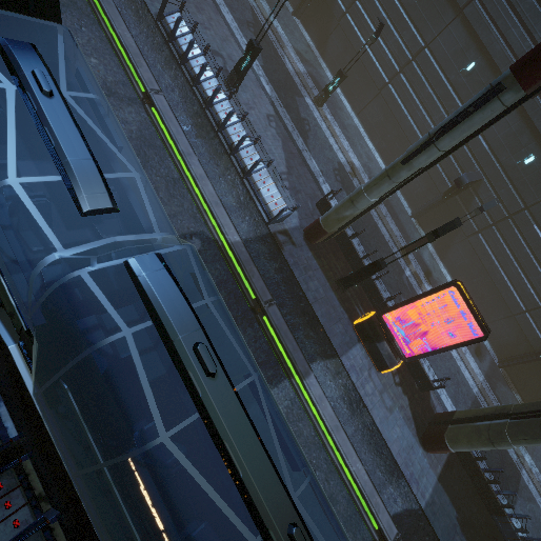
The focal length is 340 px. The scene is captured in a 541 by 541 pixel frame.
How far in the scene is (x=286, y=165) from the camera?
17429mm

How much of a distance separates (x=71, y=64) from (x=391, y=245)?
17519 millimetres

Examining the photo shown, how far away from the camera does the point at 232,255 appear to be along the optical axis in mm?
13856

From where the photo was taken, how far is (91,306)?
22.5 ft

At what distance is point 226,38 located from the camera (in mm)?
19264

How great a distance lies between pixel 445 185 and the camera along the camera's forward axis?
22.6 meters

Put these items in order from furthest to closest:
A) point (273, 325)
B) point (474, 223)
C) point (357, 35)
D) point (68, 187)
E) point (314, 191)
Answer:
point (357, 35) → point (474, 223) → point (314, 191) → point (273, 325) → point (68, 187)

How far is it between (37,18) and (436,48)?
22.7 metres

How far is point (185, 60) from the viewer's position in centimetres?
1568

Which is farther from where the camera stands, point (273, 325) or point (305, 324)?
point (305, 324)

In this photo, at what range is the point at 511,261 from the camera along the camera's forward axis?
2099 centimetres

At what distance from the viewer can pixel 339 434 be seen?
12.4m

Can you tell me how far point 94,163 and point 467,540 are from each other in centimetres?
1906

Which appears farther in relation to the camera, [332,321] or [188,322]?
[332,321]

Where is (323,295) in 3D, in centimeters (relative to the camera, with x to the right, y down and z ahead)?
(239, 112, 1479)

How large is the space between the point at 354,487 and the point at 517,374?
56.7 ft

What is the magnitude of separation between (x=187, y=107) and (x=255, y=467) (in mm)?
15388

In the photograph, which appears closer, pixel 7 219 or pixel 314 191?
pixel 7 219

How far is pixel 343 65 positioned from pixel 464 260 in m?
16.9

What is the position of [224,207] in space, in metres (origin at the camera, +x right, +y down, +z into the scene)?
(-1.84, -2.54, 14.08)

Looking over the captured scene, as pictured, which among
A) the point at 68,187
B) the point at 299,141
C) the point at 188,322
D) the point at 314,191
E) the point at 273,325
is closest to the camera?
the point at 188,322

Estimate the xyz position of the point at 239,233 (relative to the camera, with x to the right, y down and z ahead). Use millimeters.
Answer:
(-1302, -1578, 14700)

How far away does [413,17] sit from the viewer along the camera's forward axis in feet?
71.7
